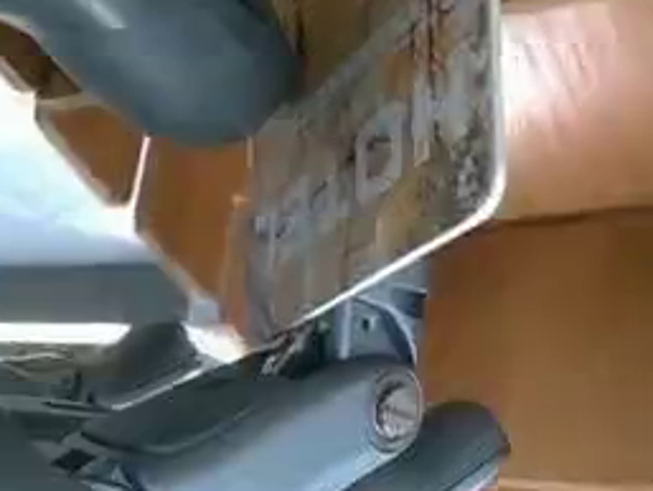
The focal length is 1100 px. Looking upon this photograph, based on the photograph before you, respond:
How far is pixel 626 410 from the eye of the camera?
0.728 feet

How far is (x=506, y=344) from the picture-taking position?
0.788 ft

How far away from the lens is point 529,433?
0.230 m

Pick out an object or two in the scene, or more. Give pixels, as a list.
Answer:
- patterned plastic card (377,26)

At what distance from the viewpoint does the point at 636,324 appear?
22.7cm

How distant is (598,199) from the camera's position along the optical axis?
9.14 inches

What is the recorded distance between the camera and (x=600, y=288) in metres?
0.234

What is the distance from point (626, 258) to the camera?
0.768 feet

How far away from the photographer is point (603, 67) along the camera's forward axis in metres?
0.200
